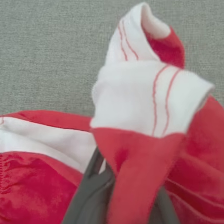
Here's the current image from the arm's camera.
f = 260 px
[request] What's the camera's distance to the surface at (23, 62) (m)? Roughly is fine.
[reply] 0.23 metres
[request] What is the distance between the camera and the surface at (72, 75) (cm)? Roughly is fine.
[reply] 22 centimetres
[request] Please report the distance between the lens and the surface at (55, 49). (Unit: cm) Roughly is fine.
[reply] 23 centimetres
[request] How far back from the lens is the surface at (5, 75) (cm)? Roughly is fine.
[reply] 23 centimetres
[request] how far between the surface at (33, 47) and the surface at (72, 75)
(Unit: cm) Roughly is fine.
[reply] 5 centimetres
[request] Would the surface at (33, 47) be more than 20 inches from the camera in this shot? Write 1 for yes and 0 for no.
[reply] 0
